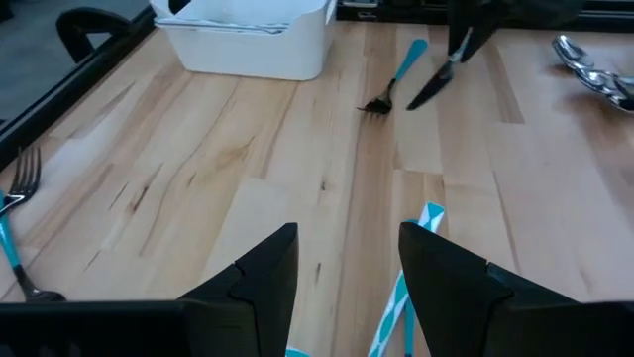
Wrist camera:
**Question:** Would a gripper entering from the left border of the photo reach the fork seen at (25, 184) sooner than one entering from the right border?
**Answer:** yes

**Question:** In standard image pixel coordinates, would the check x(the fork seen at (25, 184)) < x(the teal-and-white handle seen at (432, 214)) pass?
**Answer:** yes

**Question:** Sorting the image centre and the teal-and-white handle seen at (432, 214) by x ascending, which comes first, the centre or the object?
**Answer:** the centre

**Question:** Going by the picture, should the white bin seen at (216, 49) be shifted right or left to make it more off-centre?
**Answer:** left

